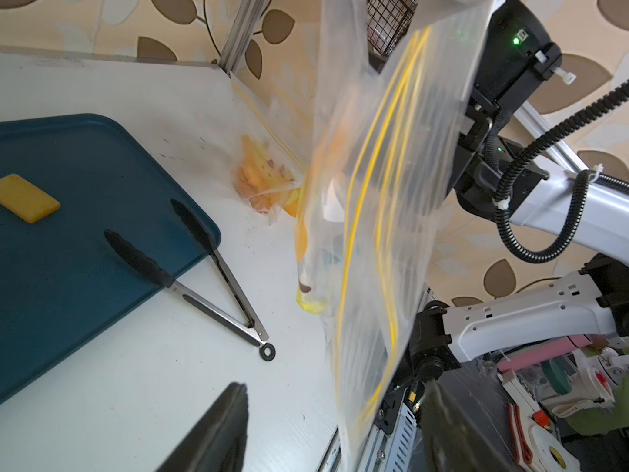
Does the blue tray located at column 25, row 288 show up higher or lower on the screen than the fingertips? Higher.
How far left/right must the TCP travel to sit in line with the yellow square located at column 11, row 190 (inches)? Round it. Left 14 in.
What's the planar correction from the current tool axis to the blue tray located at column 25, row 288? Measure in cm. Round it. Left 31 cm / down 9 cm.
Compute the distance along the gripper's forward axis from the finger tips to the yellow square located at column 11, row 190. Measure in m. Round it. About 0.24 m.
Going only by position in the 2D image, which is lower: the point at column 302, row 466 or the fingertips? The point at column 302, row 466.
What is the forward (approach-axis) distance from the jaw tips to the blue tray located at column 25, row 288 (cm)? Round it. About 17 cm.
